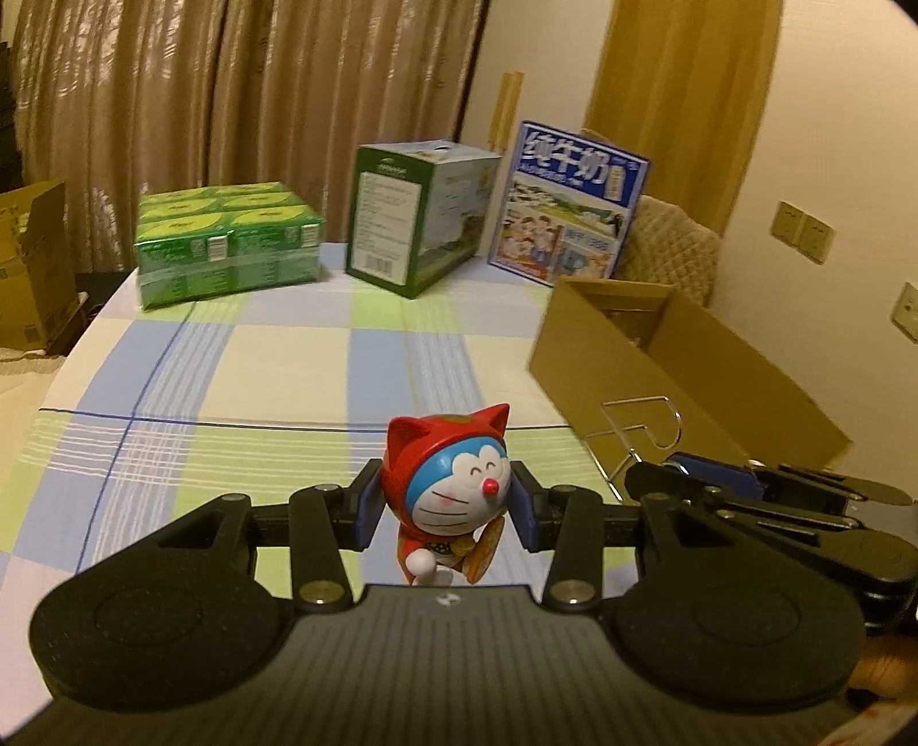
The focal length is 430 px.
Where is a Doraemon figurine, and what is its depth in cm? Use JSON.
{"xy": [444, 465], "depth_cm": 12.6}
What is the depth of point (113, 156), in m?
1.078
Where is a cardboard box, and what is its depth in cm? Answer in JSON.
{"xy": [419, 203], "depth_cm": 54.0}
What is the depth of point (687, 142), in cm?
74.9
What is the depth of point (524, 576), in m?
0.296
